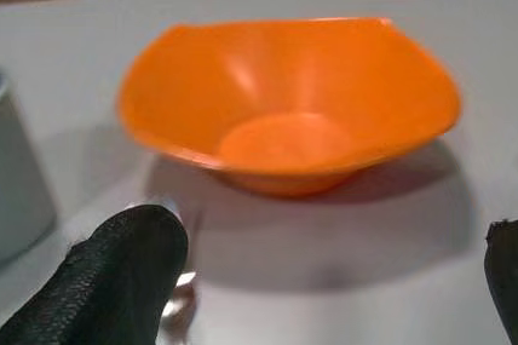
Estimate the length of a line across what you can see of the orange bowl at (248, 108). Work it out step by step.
Physical size ≈ 17.2 cm
Endpoints: (120, 113), (459, 102)
Size in pixels = sqrt((459 - 120)^2 + (113 - 102)^2) = 339 px
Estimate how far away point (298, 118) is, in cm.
32.9
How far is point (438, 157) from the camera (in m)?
0.297
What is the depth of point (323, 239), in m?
0.248
